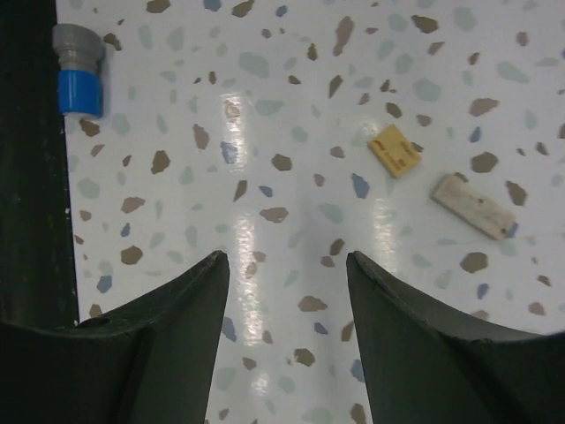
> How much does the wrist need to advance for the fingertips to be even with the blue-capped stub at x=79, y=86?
0.162 m more.
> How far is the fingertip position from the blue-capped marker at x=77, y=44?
Distance is 0.243 m.
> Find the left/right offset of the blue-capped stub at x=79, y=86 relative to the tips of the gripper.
Best guess: 0.158 m to the left.
